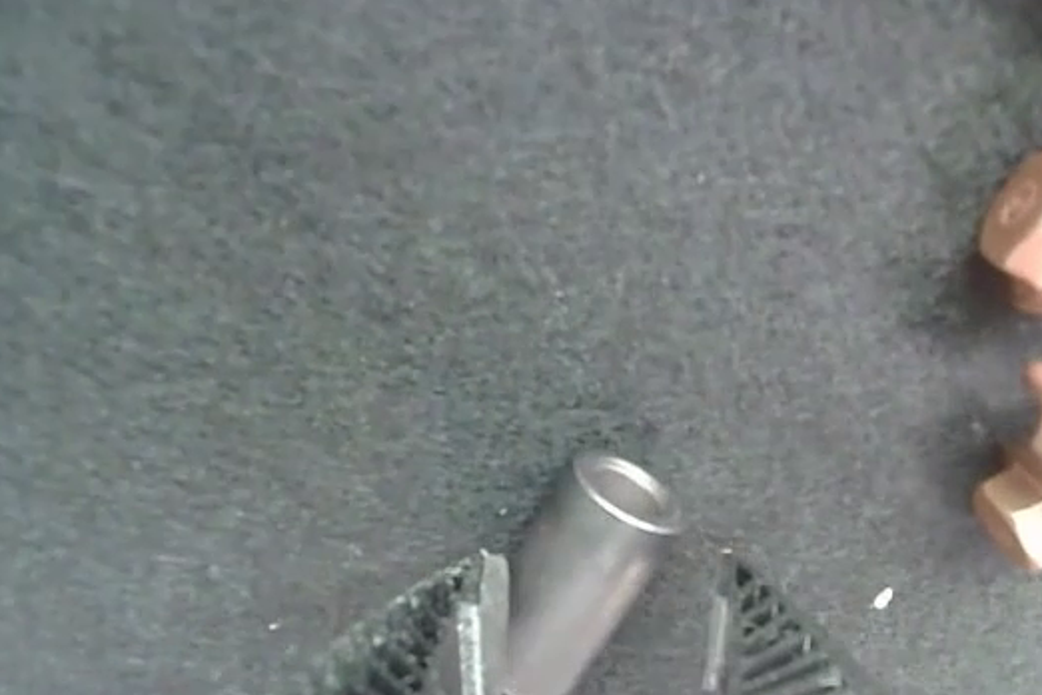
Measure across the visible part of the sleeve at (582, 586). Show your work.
Actual size ≈ 1.8 cm
Endpoints: (520, 547), (624, 614)
Size in the image = √((624 - 520)² + (614 - 547)²) = 124 px
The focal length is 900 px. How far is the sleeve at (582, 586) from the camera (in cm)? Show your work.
Distance = focal length × actual size / size in the image = 900 × 1.8 / 124 = 13.1 cm
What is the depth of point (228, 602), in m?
0.145
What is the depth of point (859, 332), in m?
0.126
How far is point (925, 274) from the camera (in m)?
0.122
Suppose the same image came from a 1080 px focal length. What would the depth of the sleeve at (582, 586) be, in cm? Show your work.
Distance = focal length × actual size / size in the image = 1080 × 1.8 / 124 = 15.7 cm
